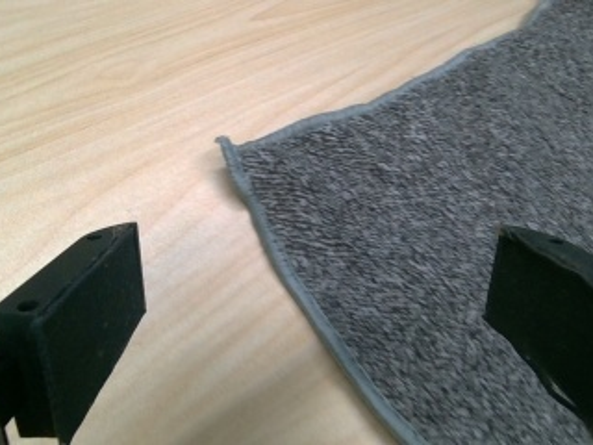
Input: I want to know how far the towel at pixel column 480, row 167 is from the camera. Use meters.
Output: 0.191 m
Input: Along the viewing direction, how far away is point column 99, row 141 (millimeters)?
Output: 155 mm
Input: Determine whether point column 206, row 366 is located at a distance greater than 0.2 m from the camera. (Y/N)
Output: N
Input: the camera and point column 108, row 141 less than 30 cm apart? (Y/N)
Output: Y
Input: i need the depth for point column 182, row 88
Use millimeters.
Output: 177 mm
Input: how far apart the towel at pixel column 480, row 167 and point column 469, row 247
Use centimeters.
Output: 4.5 cm
